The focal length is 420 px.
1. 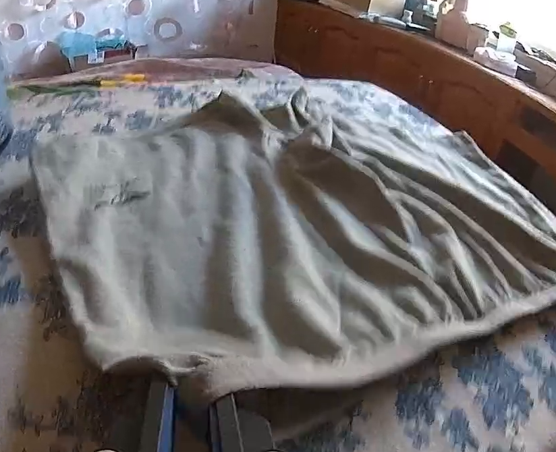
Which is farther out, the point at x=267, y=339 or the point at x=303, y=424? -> The point at x=267, y=339.
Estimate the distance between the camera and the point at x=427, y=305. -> 8 inches.
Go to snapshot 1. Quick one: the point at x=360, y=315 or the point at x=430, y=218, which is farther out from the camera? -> The point at x=430, y=218.
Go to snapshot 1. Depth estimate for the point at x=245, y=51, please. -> 83 inches.
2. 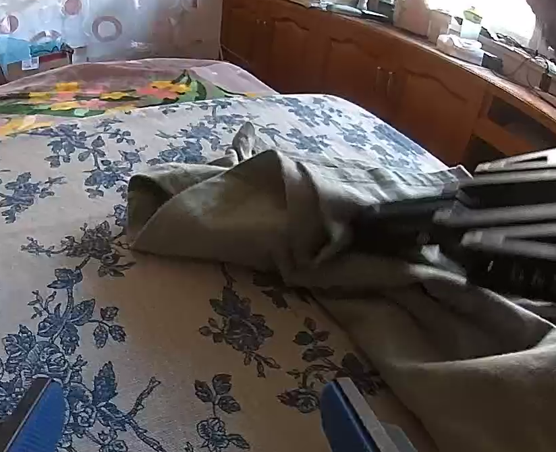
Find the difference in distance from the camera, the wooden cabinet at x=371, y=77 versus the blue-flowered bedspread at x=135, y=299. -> 50 inches.
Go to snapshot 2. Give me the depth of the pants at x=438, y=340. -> 7 inches.
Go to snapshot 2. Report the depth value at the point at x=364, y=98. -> 59 inches.
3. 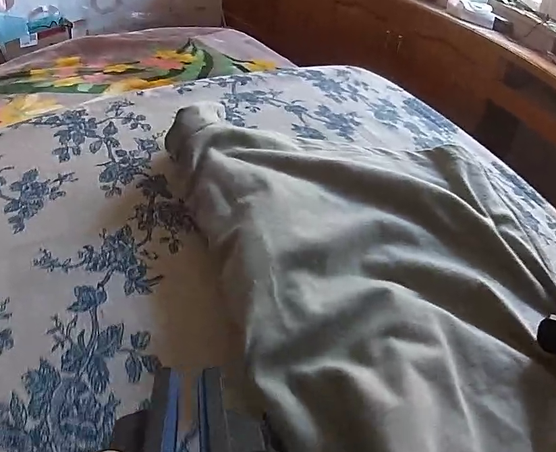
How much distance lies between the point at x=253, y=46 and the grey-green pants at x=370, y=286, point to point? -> 48 inches.
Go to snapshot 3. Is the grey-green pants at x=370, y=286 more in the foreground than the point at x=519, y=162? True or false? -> True.
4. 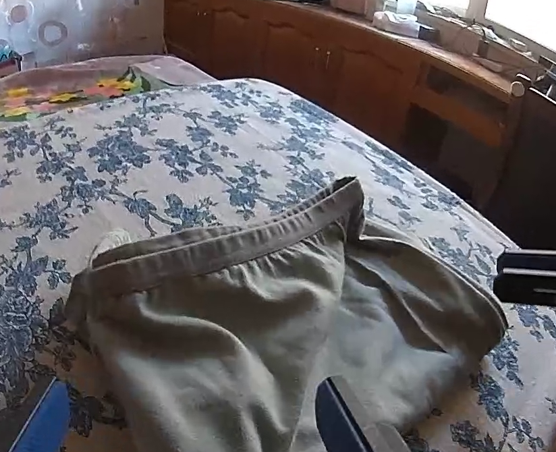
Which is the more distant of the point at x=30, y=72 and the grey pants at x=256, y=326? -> The point at x=30, y=72.
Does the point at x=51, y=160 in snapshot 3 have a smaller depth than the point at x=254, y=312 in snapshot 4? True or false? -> False.
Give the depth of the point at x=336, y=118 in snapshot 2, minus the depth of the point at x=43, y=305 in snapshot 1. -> 9 inches.
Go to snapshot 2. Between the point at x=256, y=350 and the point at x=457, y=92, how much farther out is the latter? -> 41 inches.
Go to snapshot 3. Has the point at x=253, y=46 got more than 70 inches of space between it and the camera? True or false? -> False.
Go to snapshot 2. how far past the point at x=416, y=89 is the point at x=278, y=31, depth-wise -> 16 inches.
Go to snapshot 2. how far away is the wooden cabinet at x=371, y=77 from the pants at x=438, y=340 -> 56 inches.
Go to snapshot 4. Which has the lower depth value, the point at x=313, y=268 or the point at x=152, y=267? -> The point at x=152, y=267.
